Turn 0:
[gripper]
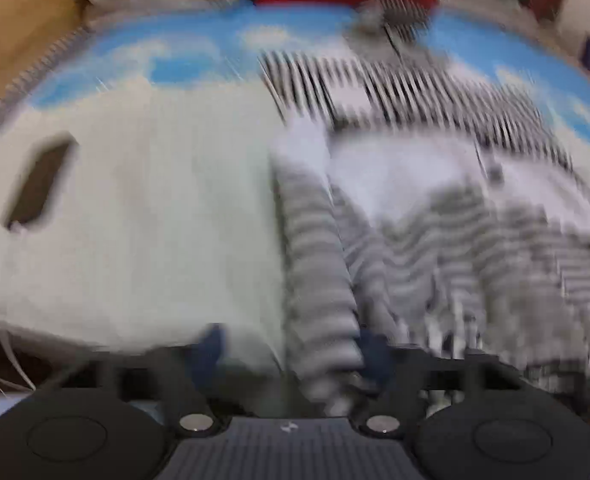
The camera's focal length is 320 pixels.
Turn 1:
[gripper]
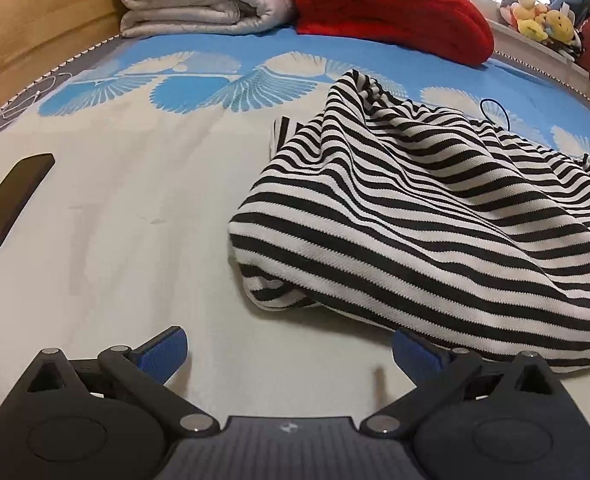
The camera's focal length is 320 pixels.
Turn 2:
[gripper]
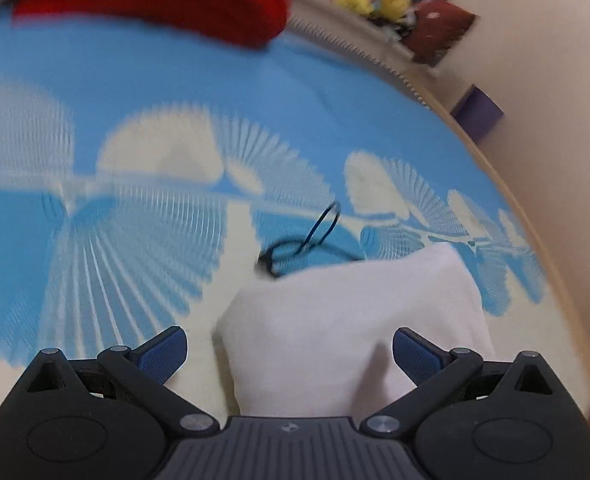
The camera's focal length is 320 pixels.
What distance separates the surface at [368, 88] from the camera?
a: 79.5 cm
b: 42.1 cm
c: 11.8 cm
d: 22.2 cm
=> a: 79.5 cm
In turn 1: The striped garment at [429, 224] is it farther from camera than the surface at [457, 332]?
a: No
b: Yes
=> b: Yes
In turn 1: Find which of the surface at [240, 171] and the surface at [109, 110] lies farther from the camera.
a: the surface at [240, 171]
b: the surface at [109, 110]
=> b: the surface at [109, 110]
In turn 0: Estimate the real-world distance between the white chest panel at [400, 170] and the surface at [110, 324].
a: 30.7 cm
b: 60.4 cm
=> a: 30.7 cm
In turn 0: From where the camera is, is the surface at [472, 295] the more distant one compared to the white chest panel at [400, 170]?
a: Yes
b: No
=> b: No
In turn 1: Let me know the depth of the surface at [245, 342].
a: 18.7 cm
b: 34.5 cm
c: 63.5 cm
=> a: 18.7 cm
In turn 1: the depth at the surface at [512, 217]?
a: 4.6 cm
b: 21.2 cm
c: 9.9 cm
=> b: 21.2 cm
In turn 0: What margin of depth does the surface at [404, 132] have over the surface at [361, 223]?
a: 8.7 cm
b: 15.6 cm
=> a: 8.7 cm
